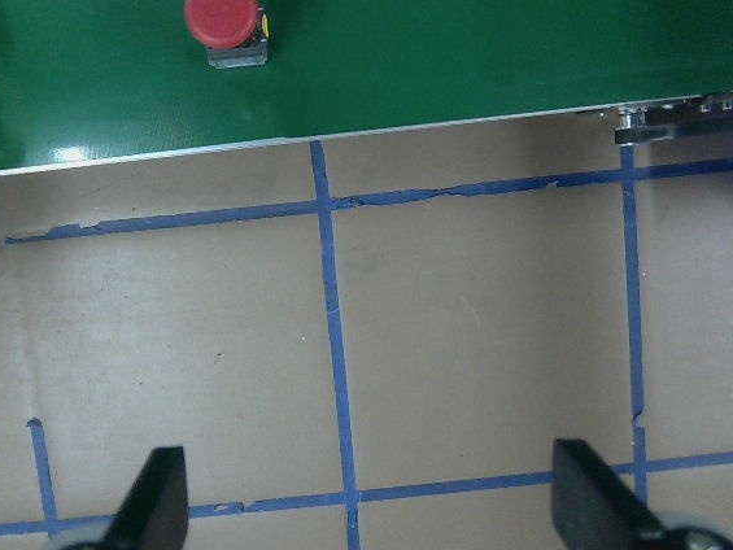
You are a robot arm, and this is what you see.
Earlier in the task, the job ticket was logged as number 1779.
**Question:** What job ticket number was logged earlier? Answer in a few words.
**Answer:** Ticket number 1779

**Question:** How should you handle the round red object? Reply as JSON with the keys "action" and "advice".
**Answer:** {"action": "press", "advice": "If it is a push button, close the fingers and press gently straight onto the centre of the red cap, stopping as soon as it gives."}

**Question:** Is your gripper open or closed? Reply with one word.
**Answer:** Open

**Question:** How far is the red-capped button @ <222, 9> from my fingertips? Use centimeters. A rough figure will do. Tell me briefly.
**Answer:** About 25 cm straight-line.

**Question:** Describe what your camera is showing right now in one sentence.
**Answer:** A tan surface marked with a grid of blue tape lies between two dark gripper fingers, with a green panel along the top edge that has a round red button-like object on it.

